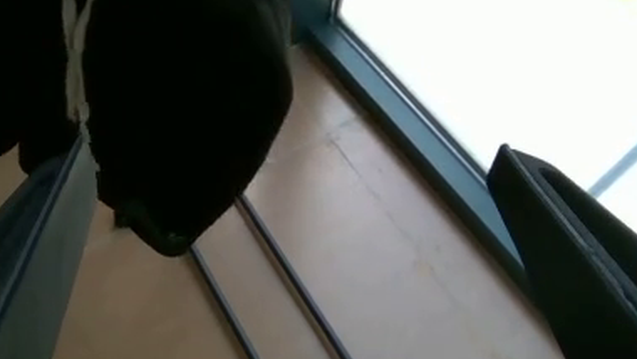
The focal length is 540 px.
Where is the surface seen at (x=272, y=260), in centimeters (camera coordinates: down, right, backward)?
(17.9, -10.3, -118.5)

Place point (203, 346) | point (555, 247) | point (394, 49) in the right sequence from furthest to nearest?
1. point (394, 49)
2. point (203, 346)
3. point (555, 247)

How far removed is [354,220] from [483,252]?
0.963 feet

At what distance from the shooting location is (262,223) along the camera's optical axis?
1212mm

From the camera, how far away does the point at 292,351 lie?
3.601 ft

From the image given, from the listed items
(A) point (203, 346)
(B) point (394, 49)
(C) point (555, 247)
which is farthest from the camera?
(B) point (394, 49)

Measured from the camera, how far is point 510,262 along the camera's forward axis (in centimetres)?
122.9

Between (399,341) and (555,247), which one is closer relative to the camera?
(555,247)

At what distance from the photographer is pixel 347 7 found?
1480 millimetres

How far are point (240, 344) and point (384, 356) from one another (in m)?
0.293

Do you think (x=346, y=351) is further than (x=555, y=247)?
Yes

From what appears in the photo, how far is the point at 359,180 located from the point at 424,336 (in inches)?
15.06

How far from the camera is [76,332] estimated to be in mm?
1033

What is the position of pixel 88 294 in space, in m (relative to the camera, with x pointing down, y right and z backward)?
(0.241, -0.483, -1.081)

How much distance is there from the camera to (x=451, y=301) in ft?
3.901

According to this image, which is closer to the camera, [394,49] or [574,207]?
[574,207]

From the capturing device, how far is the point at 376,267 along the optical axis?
3.953ft

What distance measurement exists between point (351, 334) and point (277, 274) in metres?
0.199

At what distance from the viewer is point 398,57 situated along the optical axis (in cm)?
147.0

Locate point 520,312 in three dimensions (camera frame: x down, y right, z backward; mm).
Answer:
(283, 423, -1193)

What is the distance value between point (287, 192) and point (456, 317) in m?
0.457

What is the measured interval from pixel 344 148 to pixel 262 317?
46.5cm

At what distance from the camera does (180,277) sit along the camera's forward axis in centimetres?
113.6
